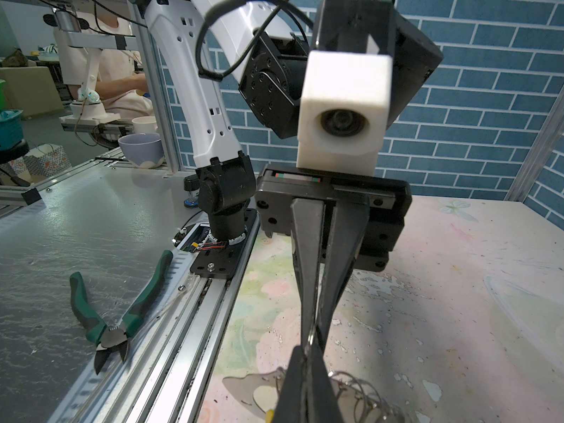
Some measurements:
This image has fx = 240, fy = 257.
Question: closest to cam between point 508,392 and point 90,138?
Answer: point 508,392

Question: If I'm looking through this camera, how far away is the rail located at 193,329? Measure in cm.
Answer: 31.9 cm

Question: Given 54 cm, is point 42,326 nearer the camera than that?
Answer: yes

